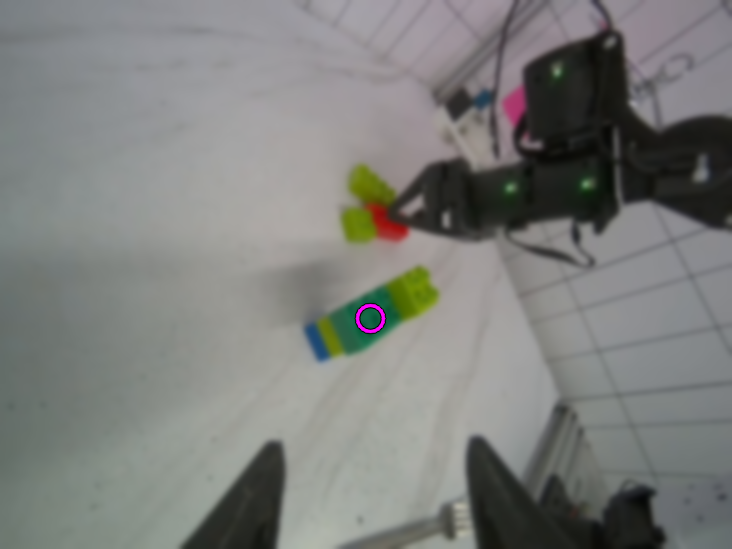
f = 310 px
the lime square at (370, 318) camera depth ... 9.1 in.
